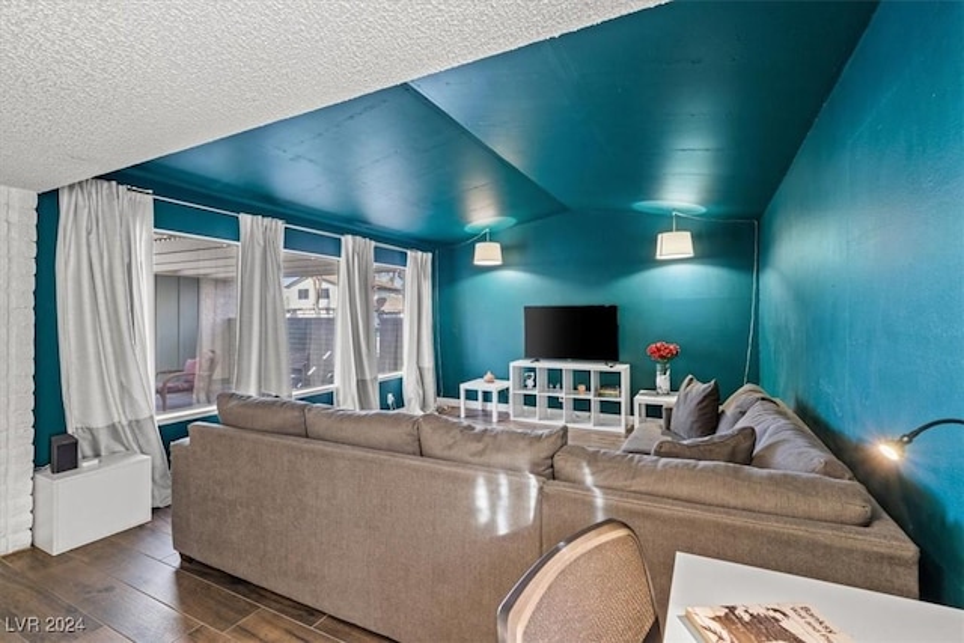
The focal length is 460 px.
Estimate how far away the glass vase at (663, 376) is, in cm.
509.4
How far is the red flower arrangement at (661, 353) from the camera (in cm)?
506.2
